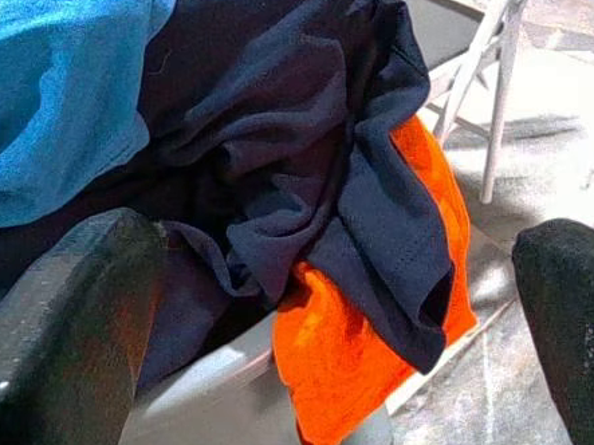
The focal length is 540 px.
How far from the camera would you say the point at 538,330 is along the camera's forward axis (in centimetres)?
9.2

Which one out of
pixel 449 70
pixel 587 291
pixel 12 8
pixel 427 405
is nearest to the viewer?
pixel 587 291

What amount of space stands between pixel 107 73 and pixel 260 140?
6.3 centimetres

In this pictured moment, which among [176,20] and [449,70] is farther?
[449,70]

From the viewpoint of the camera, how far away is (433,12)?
76.1cm

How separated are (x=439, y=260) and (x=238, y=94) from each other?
102 millimetres

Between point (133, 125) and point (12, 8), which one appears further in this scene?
point (133, 125)

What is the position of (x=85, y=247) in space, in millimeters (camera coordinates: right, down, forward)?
(-31, 4, 79)

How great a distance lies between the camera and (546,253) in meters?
0.09

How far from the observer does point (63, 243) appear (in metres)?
0.08

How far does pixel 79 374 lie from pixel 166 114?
0.530 feet

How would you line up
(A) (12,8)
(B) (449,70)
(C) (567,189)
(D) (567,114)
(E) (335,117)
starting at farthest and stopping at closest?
(D) (567,114), (C) (567,189), (B) (449,70), (E) (335,117), (A) (12,8)

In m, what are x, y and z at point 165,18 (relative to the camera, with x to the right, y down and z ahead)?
(-0.048, -0.075, 0.203)

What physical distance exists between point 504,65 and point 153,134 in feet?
2.22

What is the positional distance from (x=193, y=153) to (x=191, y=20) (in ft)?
0.17

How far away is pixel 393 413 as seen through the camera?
780 mm

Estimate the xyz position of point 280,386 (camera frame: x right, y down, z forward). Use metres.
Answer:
(-0.008, 0.081, 0.266)

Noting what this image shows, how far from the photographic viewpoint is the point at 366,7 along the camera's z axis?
25.2 cm

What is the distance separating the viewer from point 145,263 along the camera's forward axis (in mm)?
93

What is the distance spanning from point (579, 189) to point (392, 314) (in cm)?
98.2

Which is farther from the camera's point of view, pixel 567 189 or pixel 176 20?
pixel 567 189

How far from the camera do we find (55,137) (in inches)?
7.32

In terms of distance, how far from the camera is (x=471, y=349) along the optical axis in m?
0.84
